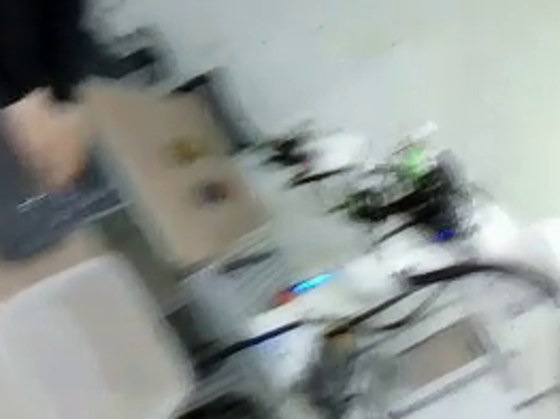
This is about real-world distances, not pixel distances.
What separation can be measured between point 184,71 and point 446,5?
1151 mm

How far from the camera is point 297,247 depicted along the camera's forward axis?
10.342 ft

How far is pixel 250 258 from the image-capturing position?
242.8cm

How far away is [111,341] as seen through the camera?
1063 mm

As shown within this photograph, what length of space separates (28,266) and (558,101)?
8.488ft

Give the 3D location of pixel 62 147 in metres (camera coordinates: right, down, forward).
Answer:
(-0.272, -0.079, 0.945)

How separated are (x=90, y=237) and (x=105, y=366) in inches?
10.21

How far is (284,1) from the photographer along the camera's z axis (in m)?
3.185

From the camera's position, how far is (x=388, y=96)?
315.8 cm

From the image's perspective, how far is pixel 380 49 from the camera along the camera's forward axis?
10.305ft

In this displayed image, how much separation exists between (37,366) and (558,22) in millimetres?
2746

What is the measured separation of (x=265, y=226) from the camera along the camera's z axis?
106.72 inches

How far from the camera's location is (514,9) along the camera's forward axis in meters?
3.026

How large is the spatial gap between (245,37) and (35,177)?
2.440 metres

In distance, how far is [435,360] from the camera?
2421 millimetres

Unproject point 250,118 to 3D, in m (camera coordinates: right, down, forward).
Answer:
(-0.121, -0.388, 3.270)

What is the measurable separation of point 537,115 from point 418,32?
59.2 centimetres

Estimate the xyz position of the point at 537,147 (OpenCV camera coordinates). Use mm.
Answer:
(1069, -253, 3074)
